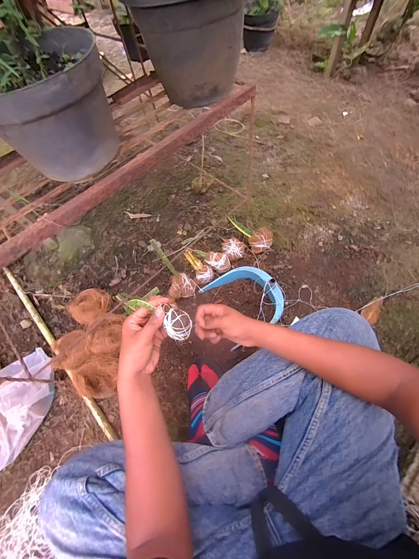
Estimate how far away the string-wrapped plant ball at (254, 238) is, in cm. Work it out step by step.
Opposite edges: (227, 216), (256, 254)
Actual size ≈ 18.7 cm
Size in the image = √((256 - 227)² + (254 - 216)²) = 48 px
Focal length ≈ 220 px
Distance = focal length · actual size / size in the image = 220 · 18.7 / 48 = 85.7 cm
